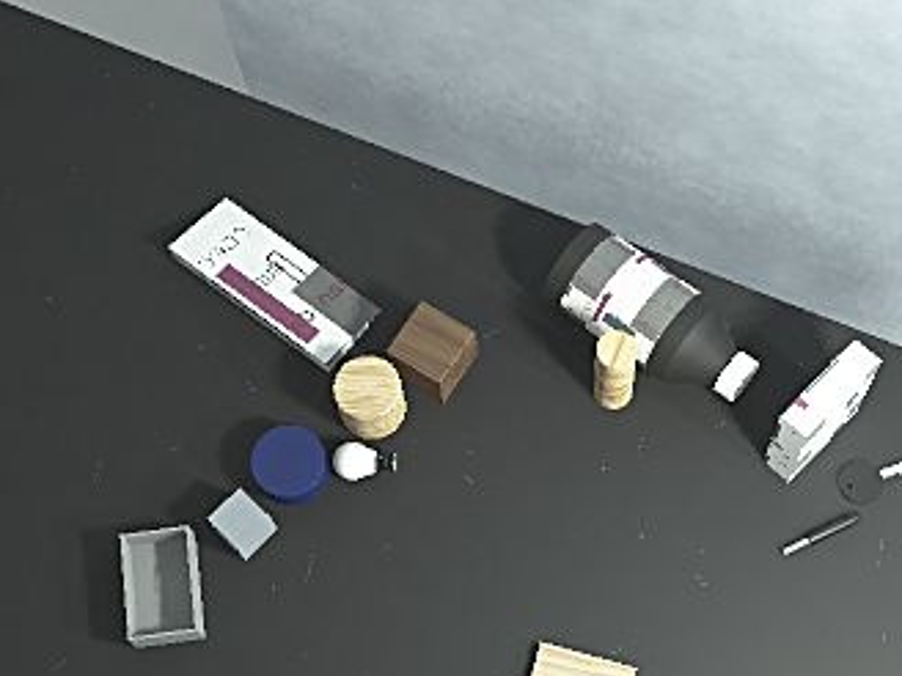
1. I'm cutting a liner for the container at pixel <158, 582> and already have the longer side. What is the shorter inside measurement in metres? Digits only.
0.042
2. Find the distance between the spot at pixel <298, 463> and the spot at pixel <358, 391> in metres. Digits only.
0.063
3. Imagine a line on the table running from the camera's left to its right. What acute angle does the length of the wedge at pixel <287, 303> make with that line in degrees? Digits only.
38
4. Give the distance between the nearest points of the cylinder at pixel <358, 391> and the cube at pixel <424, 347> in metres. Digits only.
0.006
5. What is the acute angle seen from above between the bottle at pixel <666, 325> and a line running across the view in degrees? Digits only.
39
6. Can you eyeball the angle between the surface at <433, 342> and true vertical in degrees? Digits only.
90
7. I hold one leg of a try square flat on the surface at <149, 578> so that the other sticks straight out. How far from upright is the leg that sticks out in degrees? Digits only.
1
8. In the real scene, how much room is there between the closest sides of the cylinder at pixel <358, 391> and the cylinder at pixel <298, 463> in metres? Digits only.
0.022
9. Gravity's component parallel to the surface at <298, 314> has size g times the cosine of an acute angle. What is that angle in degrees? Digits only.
72
